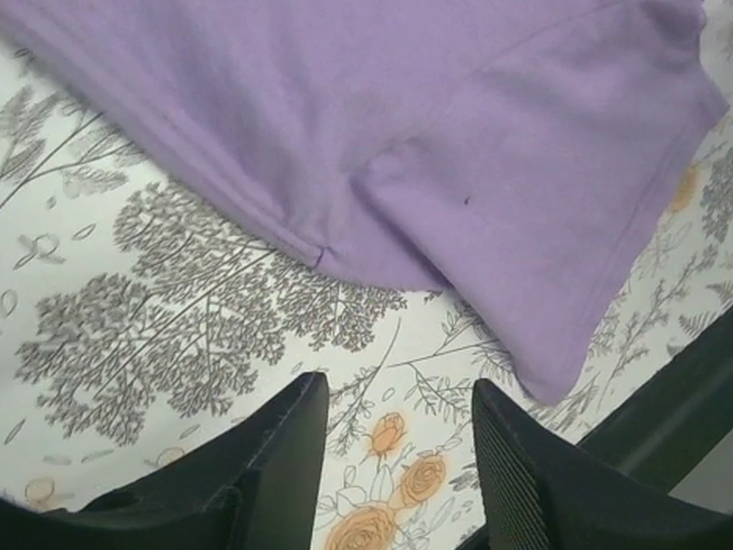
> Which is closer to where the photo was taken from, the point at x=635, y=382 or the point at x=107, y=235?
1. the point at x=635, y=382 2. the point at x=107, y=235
2
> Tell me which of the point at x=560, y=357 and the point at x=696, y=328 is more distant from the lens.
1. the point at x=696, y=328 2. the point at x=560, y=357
1
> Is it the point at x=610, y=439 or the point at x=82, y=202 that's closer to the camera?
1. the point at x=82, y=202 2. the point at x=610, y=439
1
